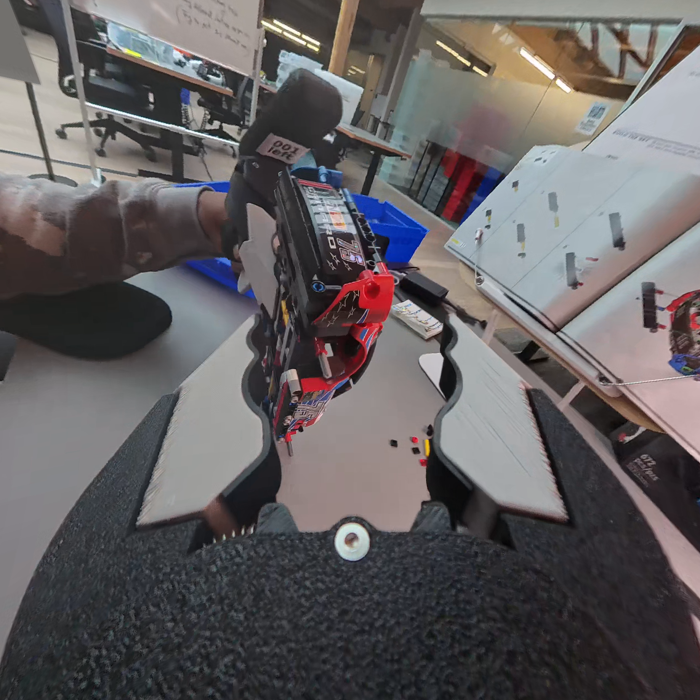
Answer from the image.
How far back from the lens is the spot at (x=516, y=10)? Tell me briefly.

The camera is separated from the spot at (x=516, y=10) by 362.4cm.

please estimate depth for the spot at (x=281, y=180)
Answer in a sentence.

The distance between the lens and the spot at (x=281, y=180) is 17.4cm.

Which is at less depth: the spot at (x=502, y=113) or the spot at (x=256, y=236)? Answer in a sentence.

In the depth comparison of the spot at (x=502, y=113) and the spot at (x=256, y=236), the closer one is the spot at (x=256, y=236).

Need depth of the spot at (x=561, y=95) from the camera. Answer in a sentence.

The camera sees the spot at (x=561, y=95) at a depth of 334.8cm.

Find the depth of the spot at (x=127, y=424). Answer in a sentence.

In camera coordinates, the spot at (x=127, y=424) has a depth of 29.6cm.

